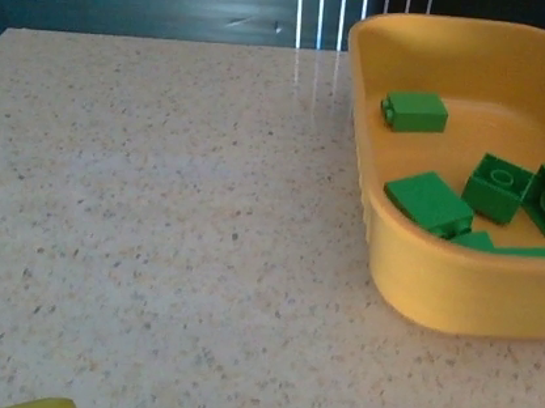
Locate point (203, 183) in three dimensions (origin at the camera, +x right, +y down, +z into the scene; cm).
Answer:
(-4.1, -1.2, 31.8)

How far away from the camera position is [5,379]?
0.711 ft

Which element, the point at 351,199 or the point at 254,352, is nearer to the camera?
the point at 254,352

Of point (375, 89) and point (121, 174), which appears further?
point (375, 89)

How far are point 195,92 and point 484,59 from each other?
0.711 feet

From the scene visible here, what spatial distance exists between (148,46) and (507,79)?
298mm

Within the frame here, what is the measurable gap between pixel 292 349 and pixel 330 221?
0.090 meters

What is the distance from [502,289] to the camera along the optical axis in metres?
0.194

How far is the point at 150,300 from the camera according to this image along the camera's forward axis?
24.9cm

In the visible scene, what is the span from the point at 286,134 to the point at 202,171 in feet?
0.230

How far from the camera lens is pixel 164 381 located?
0.706 feet

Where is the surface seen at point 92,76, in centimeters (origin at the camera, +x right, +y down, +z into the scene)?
(-13.8, -9.8, 41.8)

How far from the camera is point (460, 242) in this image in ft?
0.794

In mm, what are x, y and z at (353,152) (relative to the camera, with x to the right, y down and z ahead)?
(55, -35, 347)

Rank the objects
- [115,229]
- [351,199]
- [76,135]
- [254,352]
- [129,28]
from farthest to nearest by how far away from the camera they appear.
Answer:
[129,28] > [76,135] > [351,199] > [115,229] > [254,352]

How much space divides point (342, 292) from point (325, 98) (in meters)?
0.196

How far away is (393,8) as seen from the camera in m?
0.445

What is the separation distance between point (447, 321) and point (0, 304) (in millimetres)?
206

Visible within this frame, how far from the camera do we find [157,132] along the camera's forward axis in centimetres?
35.9

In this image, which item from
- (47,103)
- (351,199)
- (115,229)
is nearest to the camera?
(115,229)

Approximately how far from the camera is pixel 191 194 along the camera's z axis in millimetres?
310

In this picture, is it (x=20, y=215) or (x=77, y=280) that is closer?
(x=77, y=280)

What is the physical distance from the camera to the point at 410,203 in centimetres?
25.5
